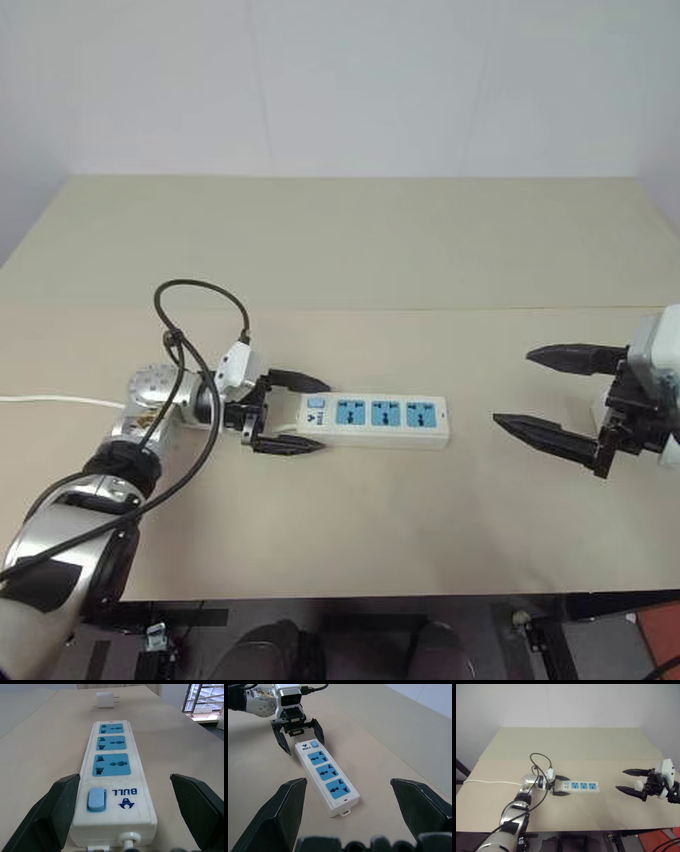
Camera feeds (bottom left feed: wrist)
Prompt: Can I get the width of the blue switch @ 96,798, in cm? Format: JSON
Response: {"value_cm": 1.3}

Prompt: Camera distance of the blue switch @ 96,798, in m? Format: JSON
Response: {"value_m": 0.096}

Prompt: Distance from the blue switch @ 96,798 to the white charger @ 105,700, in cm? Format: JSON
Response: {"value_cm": 34.2}

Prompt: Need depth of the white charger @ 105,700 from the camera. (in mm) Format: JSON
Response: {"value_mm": 369}

